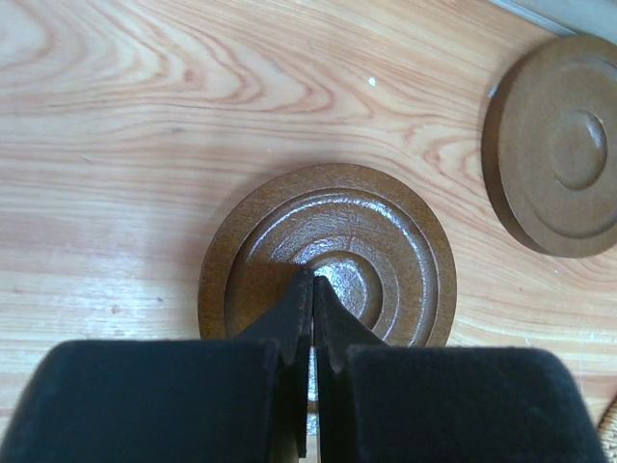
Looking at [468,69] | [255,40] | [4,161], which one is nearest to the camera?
[4,161]

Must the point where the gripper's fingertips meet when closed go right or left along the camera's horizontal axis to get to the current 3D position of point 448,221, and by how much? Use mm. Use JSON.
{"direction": "right", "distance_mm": 64}

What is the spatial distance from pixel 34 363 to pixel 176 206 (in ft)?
0.236

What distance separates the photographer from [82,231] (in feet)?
0.426

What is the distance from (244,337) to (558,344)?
196 millimetres

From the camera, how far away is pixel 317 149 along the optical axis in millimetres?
154

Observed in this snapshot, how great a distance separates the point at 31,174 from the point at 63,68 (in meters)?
0.037

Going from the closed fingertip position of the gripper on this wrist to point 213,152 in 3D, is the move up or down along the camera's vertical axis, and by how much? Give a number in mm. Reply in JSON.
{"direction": "up", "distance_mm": 49}

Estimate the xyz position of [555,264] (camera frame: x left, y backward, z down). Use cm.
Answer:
(-12.9, -20.0, 1.6)

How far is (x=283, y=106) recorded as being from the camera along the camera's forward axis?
0.149m

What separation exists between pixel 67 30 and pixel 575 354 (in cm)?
27.9

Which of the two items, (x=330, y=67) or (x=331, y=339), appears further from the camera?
(x=330, y=67)

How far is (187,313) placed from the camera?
0.469 feet

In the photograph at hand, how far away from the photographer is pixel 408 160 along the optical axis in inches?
6.59

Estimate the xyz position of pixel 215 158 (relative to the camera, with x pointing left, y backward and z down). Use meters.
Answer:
(0.037, -0.142, -0.029)

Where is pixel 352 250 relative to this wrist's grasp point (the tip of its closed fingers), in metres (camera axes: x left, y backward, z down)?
(-0.016, 0.000, -0.012)

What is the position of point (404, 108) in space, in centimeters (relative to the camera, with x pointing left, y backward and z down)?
(-4.0, -16.5, -5.6)

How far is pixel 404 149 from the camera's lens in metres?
0.166

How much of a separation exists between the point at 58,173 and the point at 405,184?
13.4 cm

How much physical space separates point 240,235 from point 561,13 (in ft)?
0.591

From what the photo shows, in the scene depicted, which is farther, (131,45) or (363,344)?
(131,45)

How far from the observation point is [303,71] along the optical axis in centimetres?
15.0

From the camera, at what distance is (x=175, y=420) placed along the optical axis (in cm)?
3.0

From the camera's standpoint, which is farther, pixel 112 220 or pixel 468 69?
pixel 468 69

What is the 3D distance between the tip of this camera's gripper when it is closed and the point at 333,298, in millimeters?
38

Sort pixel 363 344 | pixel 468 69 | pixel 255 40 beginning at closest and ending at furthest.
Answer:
1. pixel 363 344
2. pixel 255 40
3. pixel 468 69

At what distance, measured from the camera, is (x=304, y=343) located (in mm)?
79
